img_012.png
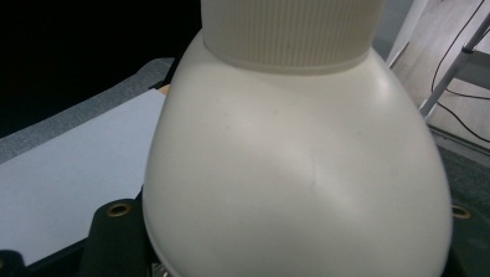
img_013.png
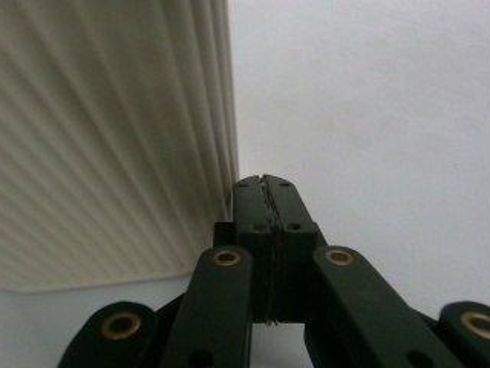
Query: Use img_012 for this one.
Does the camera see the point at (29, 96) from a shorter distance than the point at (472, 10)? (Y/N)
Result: Y
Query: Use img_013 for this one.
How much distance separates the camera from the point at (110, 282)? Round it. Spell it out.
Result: ten centimetres
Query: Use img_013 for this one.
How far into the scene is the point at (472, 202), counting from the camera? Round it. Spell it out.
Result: thirteen centimetres
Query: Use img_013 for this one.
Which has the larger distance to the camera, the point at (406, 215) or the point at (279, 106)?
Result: the point at (279, 106)
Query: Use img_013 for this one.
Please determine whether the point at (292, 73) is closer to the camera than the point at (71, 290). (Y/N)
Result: N
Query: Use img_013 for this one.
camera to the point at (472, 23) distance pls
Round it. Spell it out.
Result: seventeen centimetres
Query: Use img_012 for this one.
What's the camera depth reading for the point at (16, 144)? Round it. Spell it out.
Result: one hundred sixteen centimetres
